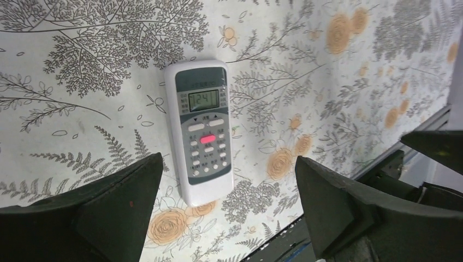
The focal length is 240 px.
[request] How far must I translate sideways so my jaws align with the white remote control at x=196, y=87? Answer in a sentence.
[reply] The off-center distance of the white remote control from the gripper centerline is 1.1 inches to the left.
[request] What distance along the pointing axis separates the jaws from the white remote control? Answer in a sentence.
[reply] To be level with the white remote control, the gripper must still advance 2.7 inches.
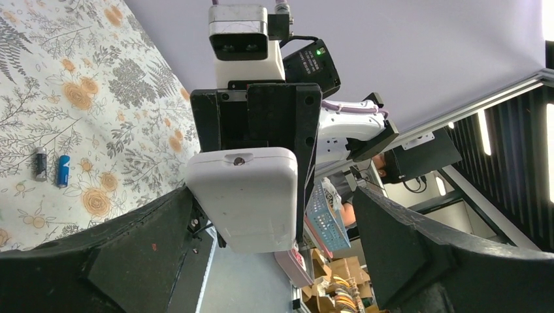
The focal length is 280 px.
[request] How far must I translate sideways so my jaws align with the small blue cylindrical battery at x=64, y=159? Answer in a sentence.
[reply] The off-center distance of the small blue cylindrical battery at x=64, y=159 from the gripper centerline is 10.5 inches to the left.
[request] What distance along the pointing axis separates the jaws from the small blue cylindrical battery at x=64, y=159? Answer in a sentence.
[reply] To be level with the small blue cylindrical battery at x=64, y=159, the gripper must still advance 5.6 inches.
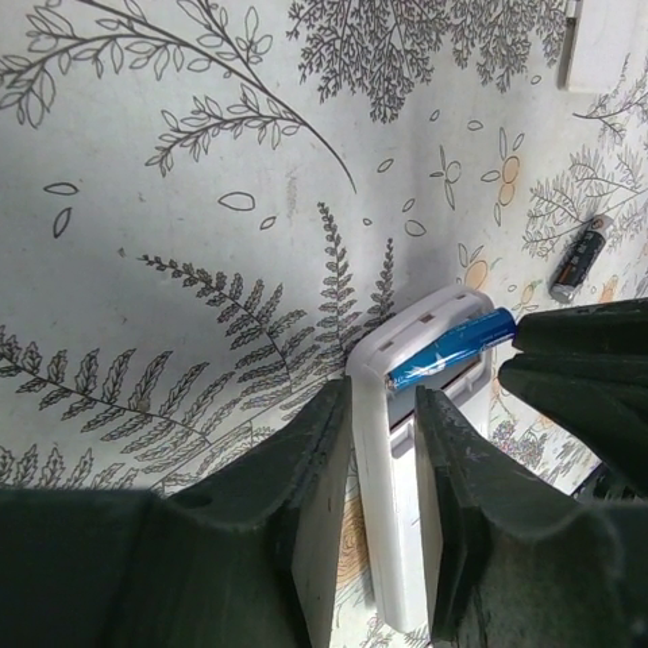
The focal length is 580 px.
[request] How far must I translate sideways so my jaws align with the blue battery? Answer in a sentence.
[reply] The off-center distance of the blue battery from the gripper centerline is 1.2 inches to the right.
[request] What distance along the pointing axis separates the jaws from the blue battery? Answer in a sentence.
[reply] To be level with the blue battery, the gripper must still advance 1.1 inches.
